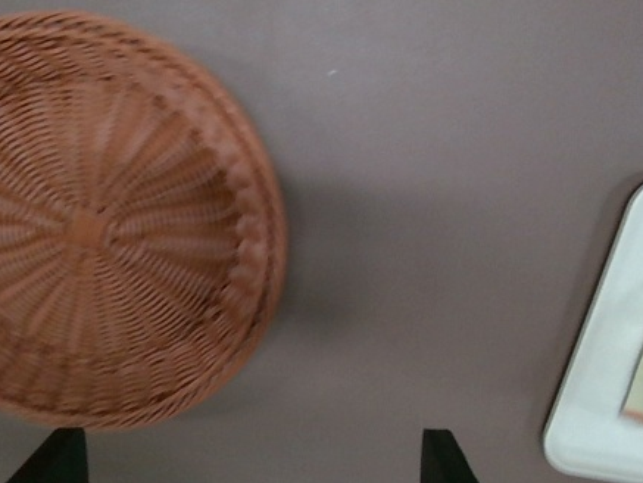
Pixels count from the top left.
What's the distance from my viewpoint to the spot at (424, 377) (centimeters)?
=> 48cm.
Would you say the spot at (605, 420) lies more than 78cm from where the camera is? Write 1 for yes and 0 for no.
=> 0
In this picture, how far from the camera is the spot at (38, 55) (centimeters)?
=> About 37cm.
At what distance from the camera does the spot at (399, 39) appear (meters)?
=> Roughly 0.41m.
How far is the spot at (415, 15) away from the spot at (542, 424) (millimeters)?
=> About 352mm.
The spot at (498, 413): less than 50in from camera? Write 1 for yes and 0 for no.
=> 1
